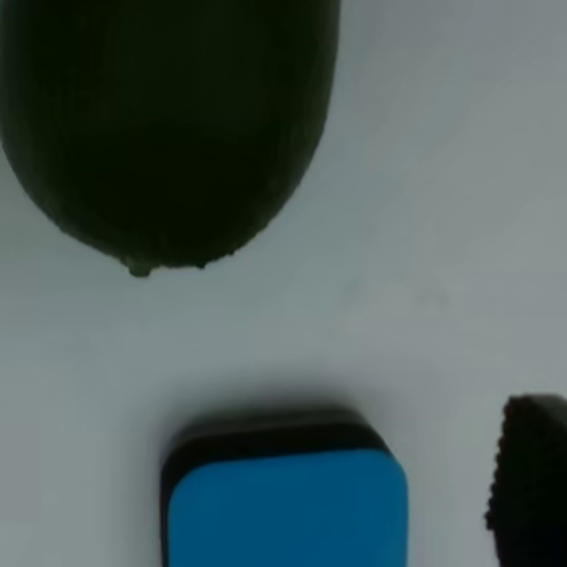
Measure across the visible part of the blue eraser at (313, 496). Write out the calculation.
Actual size ≈ 5.2 cm
Edges: (163, 496), (406, 496)
Size in pixels = 406 - 163 = 243 px
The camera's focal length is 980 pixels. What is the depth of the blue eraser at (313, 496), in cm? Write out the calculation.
Distance from the camera = focal length × actual size / size in pixels = 980 × 5.2 / 243 = 21.0 cm
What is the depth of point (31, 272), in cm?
19.4
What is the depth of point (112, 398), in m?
0.207
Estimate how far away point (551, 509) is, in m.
0.108
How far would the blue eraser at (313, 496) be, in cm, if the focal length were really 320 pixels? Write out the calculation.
Distance from the camera = focal length × actual size / size in pixels = 320 × 5.2 / 243 = 6.8 cm
